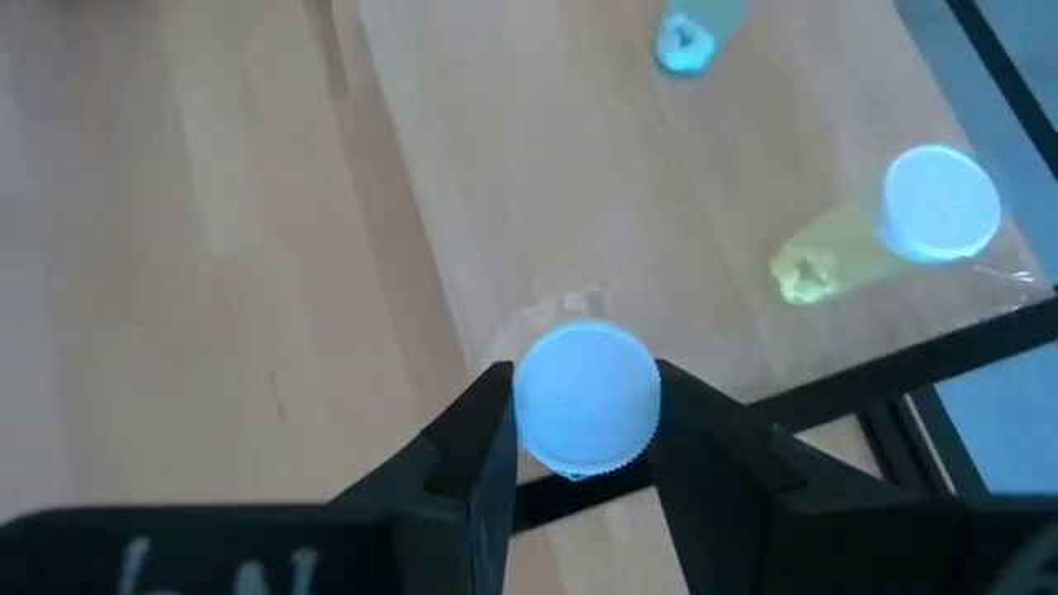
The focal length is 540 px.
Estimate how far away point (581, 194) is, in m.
0.18
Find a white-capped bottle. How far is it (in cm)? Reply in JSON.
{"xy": [586, 394], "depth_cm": 9.2}
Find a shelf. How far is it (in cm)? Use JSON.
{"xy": [546, 182], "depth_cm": 18.3}
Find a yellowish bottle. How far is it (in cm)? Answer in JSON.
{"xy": [895, 232], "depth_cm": 11.9}
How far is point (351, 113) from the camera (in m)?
0.35
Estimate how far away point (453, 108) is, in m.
0.19
